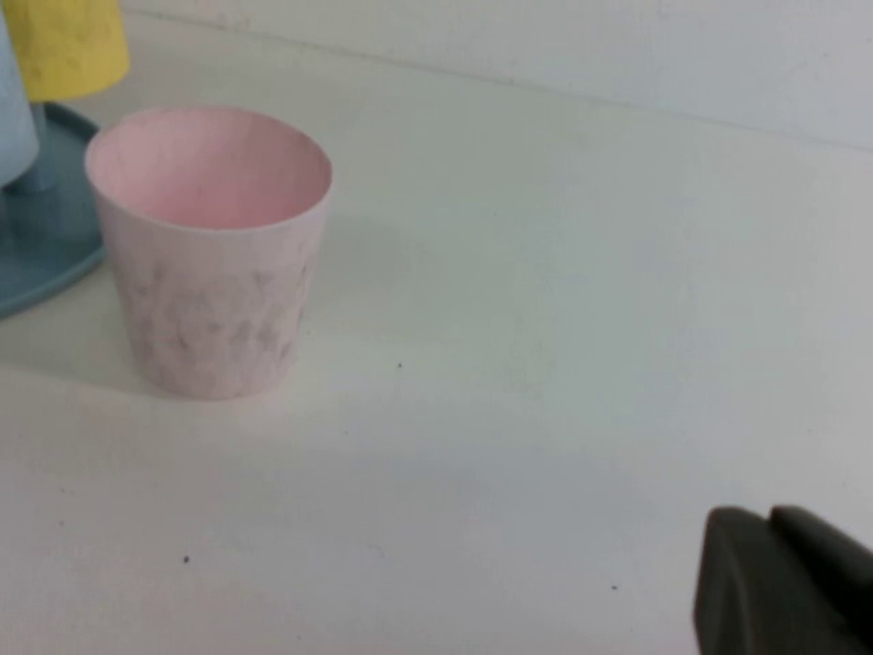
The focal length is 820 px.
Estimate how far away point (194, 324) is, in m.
0.277
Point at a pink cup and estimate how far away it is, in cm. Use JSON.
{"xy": [213, 253], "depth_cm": 25.4}
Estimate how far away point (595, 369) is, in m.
0.374
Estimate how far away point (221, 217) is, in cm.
32.4
